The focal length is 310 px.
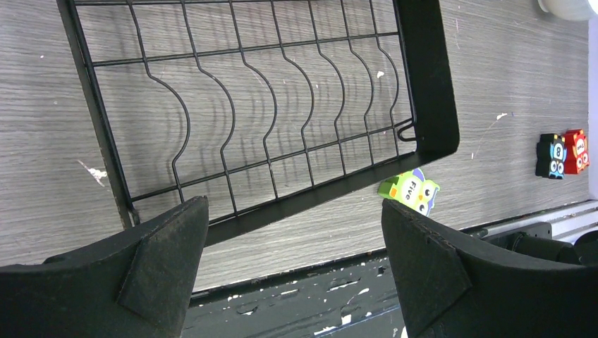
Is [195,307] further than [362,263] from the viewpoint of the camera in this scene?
No

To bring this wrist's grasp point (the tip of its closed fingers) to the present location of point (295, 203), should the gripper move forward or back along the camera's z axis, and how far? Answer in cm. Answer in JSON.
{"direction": "forward", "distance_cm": 12.2}

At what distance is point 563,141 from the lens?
48.7 cm

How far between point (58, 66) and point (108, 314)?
20.1cm

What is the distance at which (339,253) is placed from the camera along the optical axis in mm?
309

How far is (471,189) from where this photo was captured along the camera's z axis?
0.41 m

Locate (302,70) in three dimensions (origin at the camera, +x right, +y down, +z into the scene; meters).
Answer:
(0.003, -0.090, 0.275)

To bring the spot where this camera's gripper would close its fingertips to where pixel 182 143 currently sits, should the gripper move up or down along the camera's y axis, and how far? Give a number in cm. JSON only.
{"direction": "up", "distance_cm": 3.9}

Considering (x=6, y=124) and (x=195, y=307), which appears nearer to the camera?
(x=6, y=124)

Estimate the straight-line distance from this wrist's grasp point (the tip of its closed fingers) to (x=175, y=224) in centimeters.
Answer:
5.7

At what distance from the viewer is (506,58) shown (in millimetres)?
441

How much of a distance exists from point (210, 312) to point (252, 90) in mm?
190

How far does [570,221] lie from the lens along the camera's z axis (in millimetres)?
542

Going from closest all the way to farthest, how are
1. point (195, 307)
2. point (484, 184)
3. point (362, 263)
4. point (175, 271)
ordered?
point (175, 271) → point (195, 307) → point (362, 263) → point (484, 184)

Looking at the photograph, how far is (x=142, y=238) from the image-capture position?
92 millimetres

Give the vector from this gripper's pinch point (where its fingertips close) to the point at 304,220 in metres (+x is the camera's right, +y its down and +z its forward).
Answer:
(0.008, 0.029, 0.141)

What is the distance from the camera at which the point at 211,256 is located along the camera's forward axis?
250 millimetres

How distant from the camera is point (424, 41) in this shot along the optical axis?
0.956 ft

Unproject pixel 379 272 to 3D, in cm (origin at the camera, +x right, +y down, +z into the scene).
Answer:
(8.9, 11.2, 33.4)

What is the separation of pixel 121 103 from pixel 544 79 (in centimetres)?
60.5

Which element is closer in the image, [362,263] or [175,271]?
[175,271]

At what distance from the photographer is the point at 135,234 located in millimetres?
96

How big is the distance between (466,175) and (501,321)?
1.262 ft

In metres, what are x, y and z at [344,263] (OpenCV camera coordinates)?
(0.047, 0.096, 0.315)

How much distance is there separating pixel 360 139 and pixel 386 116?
4.5 cm

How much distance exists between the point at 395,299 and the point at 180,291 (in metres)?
0.29

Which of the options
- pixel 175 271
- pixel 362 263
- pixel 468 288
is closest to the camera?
pixel 468 288
